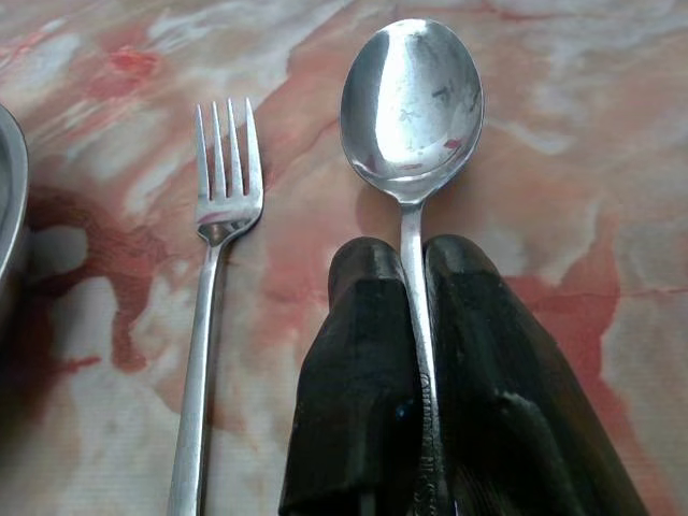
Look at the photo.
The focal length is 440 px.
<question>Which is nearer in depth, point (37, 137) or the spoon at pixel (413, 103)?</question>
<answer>The spoon at pixel (413, 103) is closer.</answer>
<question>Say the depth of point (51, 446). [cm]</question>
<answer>The depth is 10.8 centimeters.</answer>
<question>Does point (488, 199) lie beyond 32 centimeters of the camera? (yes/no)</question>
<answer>No</answer>
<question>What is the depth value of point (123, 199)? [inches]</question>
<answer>Roughly 6.0 inches.</answer>
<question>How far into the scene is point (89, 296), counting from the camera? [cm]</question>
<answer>13.2 centimeters from the camera.</answer>
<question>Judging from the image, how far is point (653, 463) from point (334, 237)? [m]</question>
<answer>Approximately 0.090 meters.</answer>
